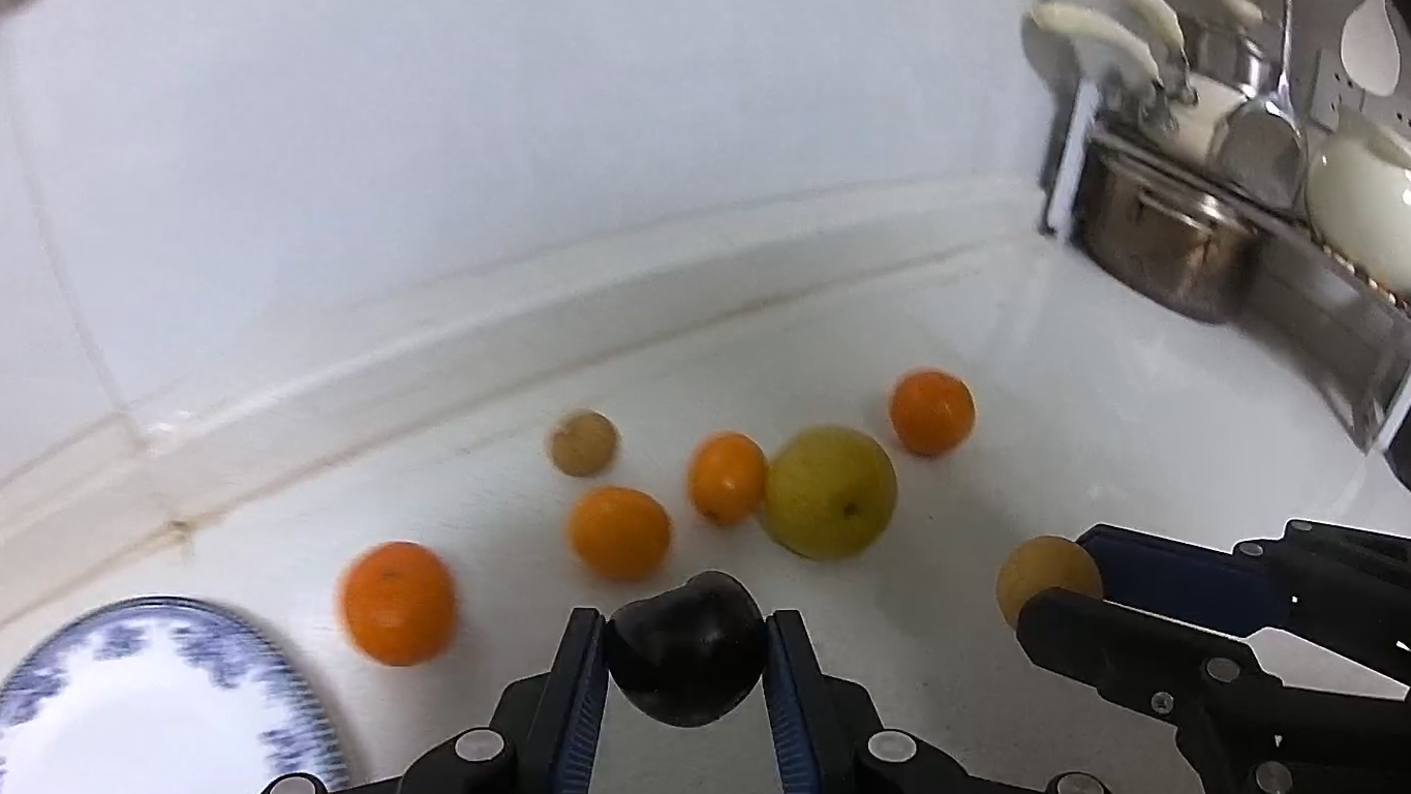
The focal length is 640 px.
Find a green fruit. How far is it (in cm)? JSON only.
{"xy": [832, 485], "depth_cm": 20.5}
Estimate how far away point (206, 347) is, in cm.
20.7
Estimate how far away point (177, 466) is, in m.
0.212
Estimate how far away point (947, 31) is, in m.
0.329
